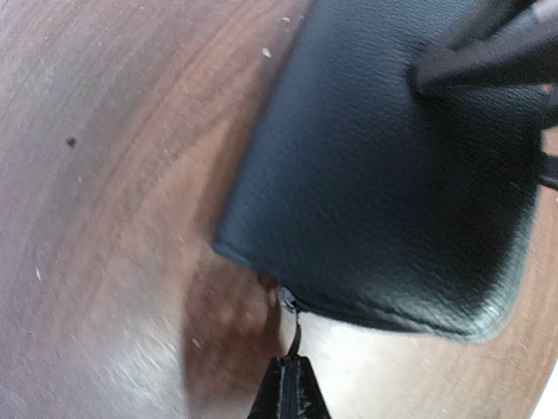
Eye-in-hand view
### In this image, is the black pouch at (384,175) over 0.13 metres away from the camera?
no

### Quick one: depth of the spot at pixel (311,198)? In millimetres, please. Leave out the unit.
92

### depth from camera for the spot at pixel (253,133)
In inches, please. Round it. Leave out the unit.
4

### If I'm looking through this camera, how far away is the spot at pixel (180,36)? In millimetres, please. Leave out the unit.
103

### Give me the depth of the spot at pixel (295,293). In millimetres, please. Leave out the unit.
91

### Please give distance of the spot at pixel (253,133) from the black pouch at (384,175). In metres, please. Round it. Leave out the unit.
0.05

